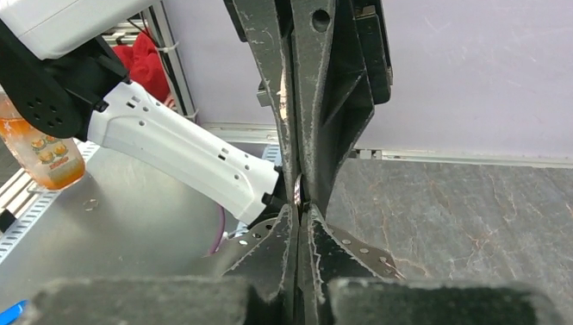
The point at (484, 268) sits 48 cm from the camera.
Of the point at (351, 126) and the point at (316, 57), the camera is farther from the point at (351, 126).
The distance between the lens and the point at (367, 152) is 70 cm.
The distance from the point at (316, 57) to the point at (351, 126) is 5 cm.
